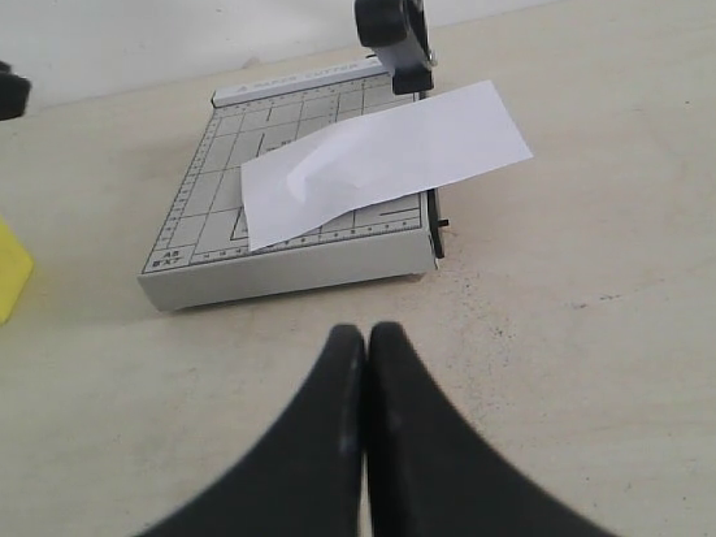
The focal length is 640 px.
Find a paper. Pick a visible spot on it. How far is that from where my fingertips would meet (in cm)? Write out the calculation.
Where the fingertips would meet: at (366, 368), depth ~ 12.0 cm
Paper: at (451, 137), depth ~ 39.5 cm
Forward = object depth - fingertip depth = 39.5 - 12.0 = 27.5 cm
Right of the fingertips ~ 5.1 cm
Down from the fingertips ~ -7.0 cm
Total distance = sqrt(forward**2 + right**2 + down**2) = sqrt(27.5**2 + 5.1**2 + (-7.0)**2) = 28.8 cm
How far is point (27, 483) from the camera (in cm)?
33.4
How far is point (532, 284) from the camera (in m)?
0.355
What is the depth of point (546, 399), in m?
0.297
